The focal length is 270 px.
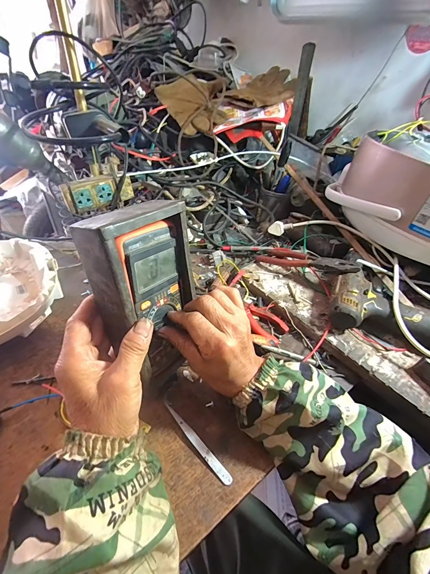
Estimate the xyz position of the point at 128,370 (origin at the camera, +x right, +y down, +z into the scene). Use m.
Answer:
(-0.077, 0.074, 0.242)

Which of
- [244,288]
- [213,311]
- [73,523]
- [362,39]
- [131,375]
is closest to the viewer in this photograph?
[73,523]

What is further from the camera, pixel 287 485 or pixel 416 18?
pixel 416 18

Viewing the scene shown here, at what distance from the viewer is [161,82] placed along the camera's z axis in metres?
0.847

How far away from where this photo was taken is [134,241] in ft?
0.876

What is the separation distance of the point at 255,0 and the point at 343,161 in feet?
2.038

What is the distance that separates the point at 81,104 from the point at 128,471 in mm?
580

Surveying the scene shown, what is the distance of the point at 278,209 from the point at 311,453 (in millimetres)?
581

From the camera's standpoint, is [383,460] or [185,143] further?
[185,143]

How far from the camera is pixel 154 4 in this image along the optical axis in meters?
1.102

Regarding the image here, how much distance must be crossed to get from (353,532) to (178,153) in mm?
786

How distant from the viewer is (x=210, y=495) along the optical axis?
30.3cm

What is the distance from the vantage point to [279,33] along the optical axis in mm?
869

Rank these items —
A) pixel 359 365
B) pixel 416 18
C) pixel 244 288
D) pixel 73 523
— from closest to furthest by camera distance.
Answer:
pixel 73 523 < pixel 359 365 < pixel 244 288 < pixel 416 18

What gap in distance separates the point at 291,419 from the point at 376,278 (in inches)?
14.88

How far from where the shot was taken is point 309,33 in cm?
83.1

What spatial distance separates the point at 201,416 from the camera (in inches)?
14.28

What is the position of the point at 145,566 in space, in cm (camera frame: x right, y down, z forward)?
(-5.5, 22.4, 21.9)

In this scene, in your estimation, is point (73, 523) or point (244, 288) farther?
point (244, 288)

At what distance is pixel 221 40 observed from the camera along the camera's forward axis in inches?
42.50

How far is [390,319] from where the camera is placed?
43.7 cm

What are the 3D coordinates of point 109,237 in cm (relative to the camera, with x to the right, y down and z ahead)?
(-8.7, -4.1, 22.5)

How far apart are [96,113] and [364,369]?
64.6 centimetres
